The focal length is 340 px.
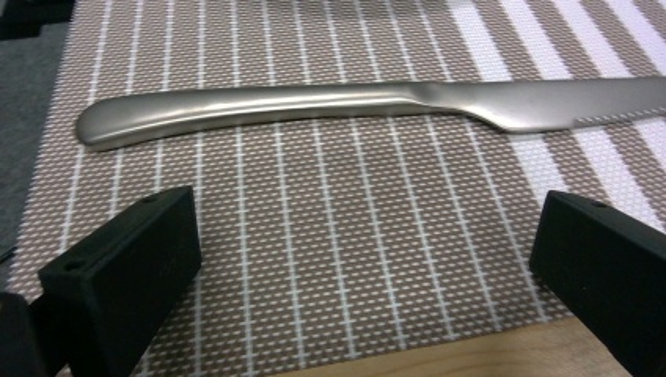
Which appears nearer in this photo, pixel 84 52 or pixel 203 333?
pixel 203 333

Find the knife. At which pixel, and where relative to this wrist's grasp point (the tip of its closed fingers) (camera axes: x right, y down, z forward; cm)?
[330, 107], offset (-1.0, -3.4, -0.1)

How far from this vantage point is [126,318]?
6.1cm

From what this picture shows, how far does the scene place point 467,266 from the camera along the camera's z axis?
96 mm

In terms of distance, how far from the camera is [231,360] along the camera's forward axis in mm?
85

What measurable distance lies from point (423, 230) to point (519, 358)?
4.0 cm

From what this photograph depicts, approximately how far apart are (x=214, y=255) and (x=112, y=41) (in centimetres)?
10.0

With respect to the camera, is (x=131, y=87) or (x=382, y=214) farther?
(x=131, y=87)

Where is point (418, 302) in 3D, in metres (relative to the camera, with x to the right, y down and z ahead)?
(0.023, 0.030, 0.091)

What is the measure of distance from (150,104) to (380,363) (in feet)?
0.341

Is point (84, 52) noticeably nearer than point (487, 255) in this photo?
No

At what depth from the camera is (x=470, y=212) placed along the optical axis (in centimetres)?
10.2

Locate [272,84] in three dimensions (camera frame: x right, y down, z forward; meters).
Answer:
(-0.022, -0.038, 0.123)

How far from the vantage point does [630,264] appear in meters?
0.062

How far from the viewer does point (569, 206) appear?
0.073m

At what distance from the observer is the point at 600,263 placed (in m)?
0.068

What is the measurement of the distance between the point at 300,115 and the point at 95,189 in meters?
0.068

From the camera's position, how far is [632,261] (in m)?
0.061
